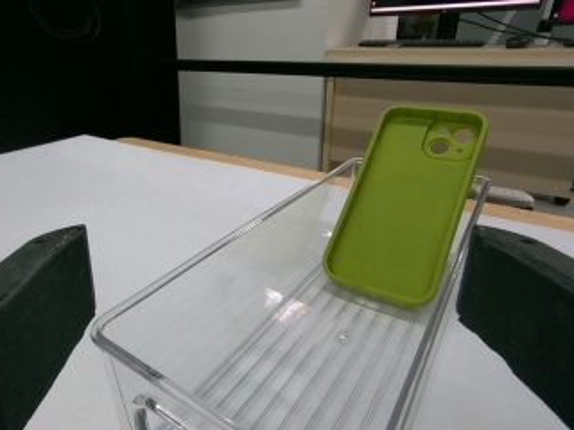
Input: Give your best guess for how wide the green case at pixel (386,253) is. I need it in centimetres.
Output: 7.4 centimetres
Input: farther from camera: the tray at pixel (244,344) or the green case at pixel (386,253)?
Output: the green case
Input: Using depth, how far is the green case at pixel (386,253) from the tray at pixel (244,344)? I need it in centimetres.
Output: 11.6 centimetres
